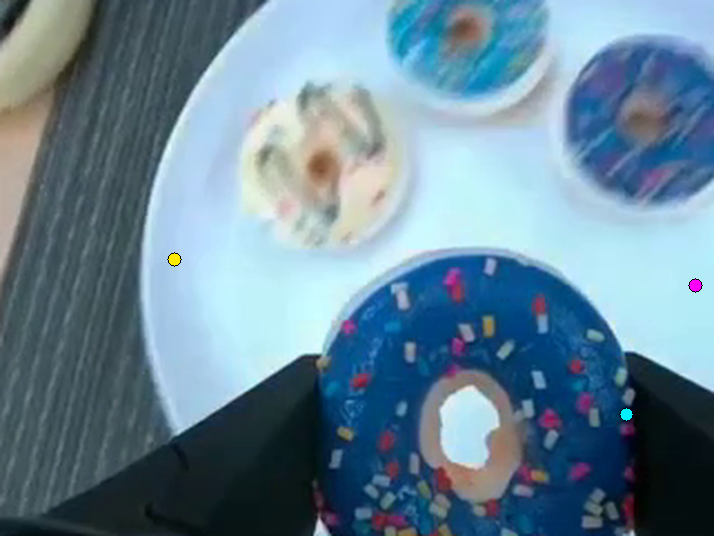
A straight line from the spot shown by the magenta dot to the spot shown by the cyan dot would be 11.6 cm long.
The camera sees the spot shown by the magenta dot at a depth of 18.9 cm.
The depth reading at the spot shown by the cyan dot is 8.9 cm.
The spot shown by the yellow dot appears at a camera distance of 20.4 cm.
